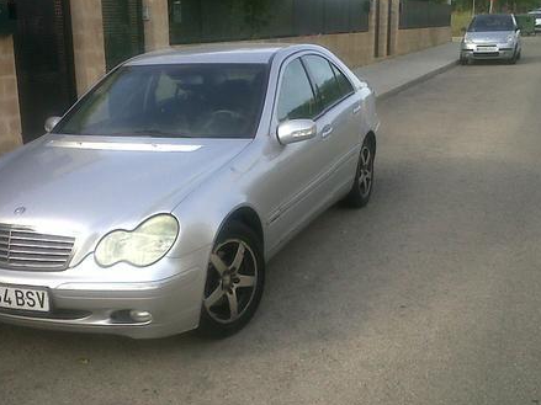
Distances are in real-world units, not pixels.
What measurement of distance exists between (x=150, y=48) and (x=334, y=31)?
11014 mm

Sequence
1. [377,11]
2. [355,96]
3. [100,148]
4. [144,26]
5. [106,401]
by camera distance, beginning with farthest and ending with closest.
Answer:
1. [377,11]
2. [144,26]
3. [355,96]
4. [100,148]
5. [106,401]

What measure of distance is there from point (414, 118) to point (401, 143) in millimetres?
2800

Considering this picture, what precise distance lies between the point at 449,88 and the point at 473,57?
7041mm

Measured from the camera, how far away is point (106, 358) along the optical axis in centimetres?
377

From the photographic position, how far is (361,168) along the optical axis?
650cm

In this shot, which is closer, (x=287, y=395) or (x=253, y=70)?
(x=287, y=395)

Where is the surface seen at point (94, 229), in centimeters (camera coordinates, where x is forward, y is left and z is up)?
(343, 87, -13)

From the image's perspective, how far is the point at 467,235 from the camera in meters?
5.79

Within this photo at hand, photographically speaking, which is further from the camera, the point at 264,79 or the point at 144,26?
the point at 144,26

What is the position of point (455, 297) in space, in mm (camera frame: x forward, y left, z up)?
(4545, -1182, -608)

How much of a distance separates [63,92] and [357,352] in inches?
282

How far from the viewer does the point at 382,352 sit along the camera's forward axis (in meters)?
3.80

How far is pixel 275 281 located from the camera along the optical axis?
4.86 m

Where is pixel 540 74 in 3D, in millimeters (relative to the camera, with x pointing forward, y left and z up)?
(20536, -7730, 3671)

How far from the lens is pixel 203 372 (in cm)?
362

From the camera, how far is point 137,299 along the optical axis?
11.1ft

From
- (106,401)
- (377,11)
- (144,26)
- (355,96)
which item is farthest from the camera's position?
(377,11)

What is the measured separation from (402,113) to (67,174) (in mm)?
10256

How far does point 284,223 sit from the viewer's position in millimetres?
4610

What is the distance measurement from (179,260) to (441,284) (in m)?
2.07

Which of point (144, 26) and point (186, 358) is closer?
point (186, 358)

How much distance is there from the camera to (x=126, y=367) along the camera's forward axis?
3.68 m
